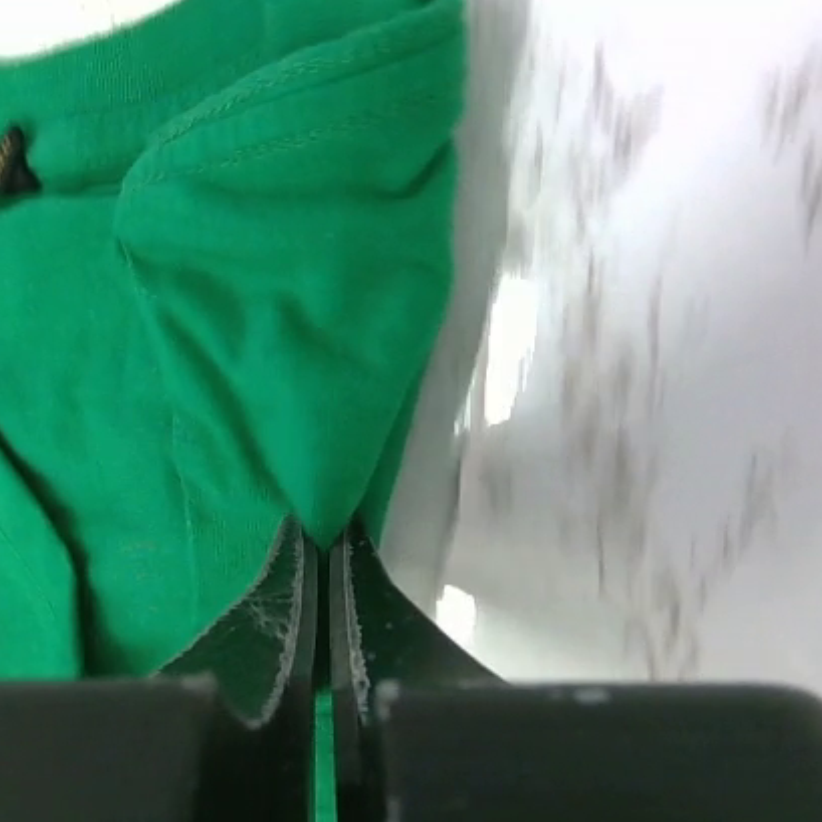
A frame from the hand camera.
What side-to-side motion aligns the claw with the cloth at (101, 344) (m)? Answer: left by 0.048 m
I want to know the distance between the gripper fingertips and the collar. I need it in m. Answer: approx. 0.017 m
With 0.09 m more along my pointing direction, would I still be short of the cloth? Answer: no
